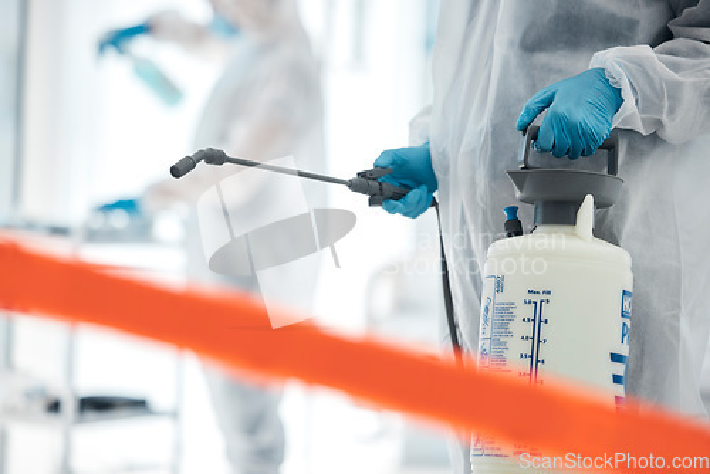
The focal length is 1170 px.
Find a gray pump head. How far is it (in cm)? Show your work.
Pixel: (564, 185)
Opposite edges: (516, 188), (622, 182)
Size in pixels = sqrt((622 - 516)^2 + (188 - 182)^2) = 106 px
True size ≈ 12.3 cm
Distance = focal length * true size / size in pixels = 1170 * 12.3 / 106 = 135.8 cm
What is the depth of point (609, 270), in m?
1.331
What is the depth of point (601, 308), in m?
1.323
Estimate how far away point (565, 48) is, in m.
1.534
